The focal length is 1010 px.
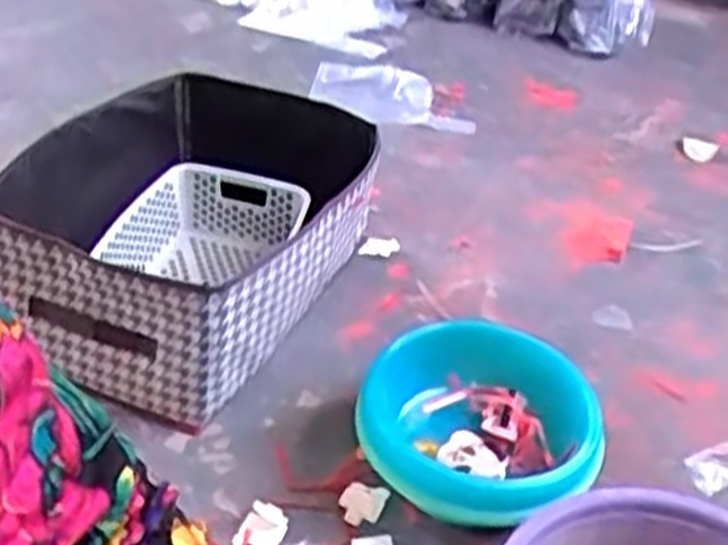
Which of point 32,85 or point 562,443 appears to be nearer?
point 562,443

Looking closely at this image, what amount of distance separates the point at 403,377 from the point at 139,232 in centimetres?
51.8

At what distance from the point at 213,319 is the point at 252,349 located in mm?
124

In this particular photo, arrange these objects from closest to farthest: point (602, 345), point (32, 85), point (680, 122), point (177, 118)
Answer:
point (602, 345) → point (177, 118) → point (32, 85) → point (680, 122)

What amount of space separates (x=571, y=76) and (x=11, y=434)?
211.0cm

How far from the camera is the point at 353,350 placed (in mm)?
1242

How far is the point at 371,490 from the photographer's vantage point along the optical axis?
1.03m

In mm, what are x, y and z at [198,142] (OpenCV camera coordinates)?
(-237, -187, 1443)

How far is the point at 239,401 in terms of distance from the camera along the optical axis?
1.15 metres

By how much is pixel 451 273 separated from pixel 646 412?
14.10 inches

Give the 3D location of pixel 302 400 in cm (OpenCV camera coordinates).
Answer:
(-7.1, 14.7, 116.0)

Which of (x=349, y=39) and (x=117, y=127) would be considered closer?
(x=117, y=127)

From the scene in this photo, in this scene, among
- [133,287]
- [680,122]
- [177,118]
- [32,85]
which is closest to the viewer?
[133,287]

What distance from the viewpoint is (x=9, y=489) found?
0.28m

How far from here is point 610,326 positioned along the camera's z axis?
4.389ft

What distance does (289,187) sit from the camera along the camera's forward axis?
1.37 metres

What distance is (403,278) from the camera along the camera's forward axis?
1445 millimetres

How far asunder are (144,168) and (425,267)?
1.391ft

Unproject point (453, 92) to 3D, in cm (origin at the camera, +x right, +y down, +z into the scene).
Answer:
(17.8, -36.1, 202.9)

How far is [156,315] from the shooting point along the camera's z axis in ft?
3.45

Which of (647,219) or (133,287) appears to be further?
(647,219)

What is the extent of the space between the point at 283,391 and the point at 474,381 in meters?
0.22

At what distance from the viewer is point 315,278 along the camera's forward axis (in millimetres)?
1201
